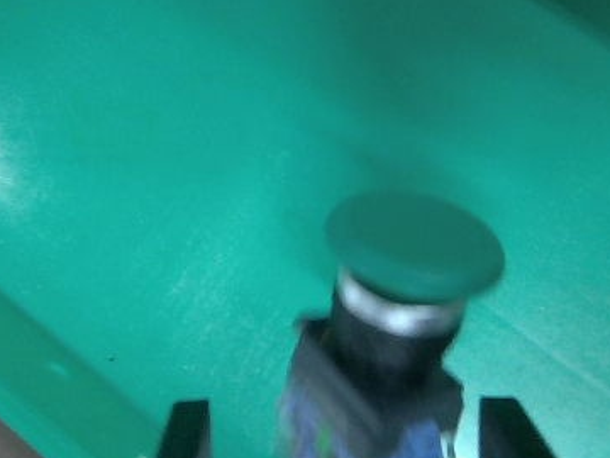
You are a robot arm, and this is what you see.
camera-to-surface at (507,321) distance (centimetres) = 25
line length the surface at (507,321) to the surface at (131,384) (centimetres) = 13
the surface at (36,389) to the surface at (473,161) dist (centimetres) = 17
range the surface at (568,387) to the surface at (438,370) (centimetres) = 6
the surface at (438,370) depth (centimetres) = 22
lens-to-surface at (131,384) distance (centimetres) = 28
